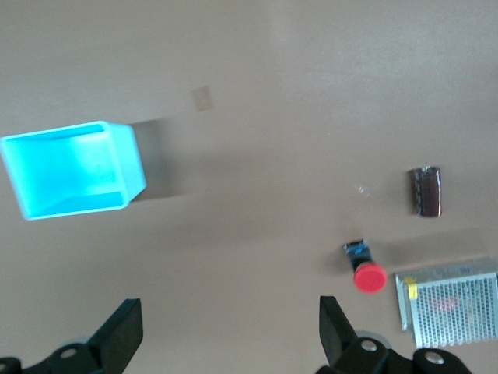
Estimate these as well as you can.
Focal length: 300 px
required jaw opening for the red button: 39 mm.
distance camera to the red button: 356 mm.
